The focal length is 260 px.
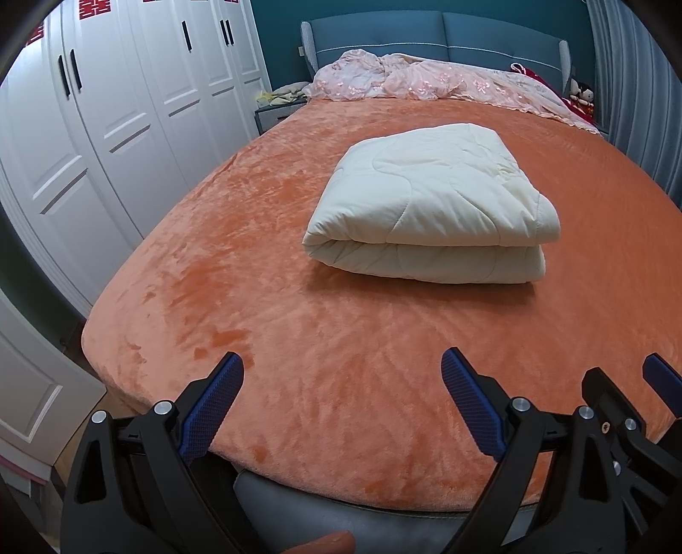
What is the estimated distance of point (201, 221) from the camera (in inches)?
17.99

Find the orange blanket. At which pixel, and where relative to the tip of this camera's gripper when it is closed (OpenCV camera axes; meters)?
[299,341], offset (-0.040, 0.028, 0.121)

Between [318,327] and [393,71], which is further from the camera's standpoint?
[393,71]

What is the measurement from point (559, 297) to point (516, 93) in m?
1.45

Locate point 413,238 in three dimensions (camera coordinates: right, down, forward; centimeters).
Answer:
(6.7, -3.7, 23.3)

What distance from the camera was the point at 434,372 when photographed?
209mm

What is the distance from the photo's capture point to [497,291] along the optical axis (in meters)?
0.26

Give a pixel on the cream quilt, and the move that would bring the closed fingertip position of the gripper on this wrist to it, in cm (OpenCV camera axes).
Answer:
[430, 200], offset (8.0, -10.3, 8.6)

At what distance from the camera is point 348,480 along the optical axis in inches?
6.47

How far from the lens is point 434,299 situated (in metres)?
0.26

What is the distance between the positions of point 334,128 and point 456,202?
2.361 feet

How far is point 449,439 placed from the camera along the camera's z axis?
0.17 meters

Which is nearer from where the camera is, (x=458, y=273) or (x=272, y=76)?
(x=458, y=273)

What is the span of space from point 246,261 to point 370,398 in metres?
0.25

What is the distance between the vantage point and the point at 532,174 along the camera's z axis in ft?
1.41

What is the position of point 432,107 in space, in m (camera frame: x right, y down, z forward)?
(0.400, -0.737, 0.914)

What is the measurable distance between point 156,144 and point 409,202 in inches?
52.84

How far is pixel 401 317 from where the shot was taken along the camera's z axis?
255mm
